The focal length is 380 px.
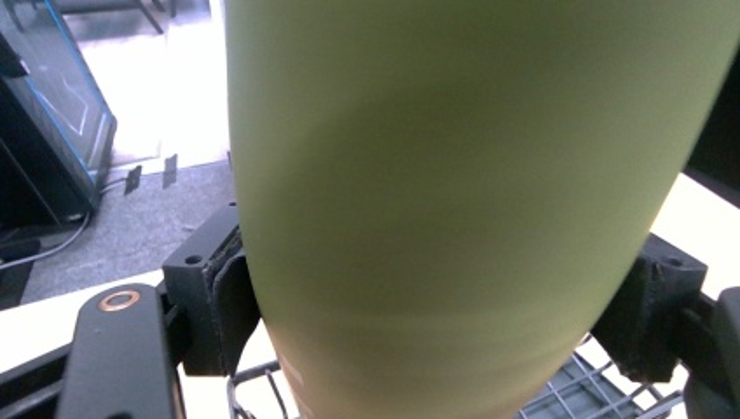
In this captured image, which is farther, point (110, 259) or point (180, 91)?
point (180, 91)

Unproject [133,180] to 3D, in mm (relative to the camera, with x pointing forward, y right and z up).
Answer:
(1476, -928, 114)

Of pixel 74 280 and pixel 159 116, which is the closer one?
pixel 74 280

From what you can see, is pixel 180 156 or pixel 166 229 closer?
pixel 166 229

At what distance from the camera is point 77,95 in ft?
4.658

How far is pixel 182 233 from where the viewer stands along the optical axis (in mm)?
1273

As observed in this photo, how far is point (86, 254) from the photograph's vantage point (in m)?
1.205

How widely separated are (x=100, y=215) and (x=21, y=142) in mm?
335

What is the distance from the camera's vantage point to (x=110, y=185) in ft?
4.763

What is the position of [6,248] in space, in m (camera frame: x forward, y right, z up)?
(1.177, -1.138, -0.122)

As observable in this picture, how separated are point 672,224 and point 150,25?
10.796 ft

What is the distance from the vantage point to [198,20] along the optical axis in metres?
2.805

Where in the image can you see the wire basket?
(602,388)

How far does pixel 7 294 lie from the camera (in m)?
1.090

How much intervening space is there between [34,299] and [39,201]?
1.032ft

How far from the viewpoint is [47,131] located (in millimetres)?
1118

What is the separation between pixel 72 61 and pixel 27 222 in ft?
2.088

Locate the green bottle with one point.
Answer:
[454, 201]

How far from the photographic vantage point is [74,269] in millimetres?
1159
